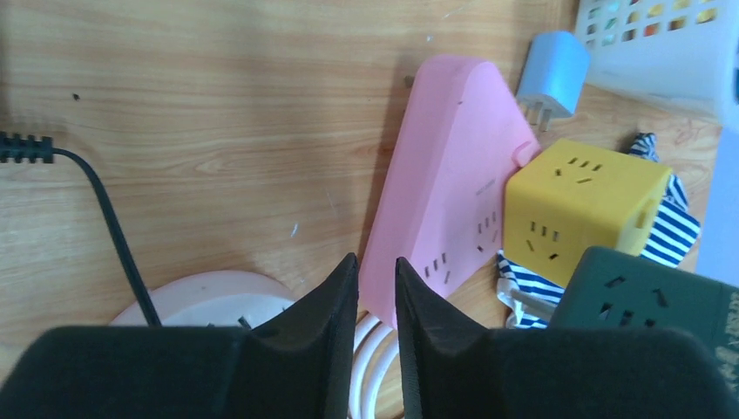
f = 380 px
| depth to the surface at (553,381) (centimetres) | 3 |
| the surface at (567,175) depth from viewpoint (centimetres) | 19 |
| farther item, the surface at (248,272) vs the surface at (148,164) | surface at (248,272) |
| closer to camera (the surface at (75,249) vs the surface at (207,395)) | surface at (207,395) |
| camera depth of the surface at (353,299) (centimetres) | 11 |
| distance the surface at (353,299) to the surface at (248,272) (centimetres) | 7 |
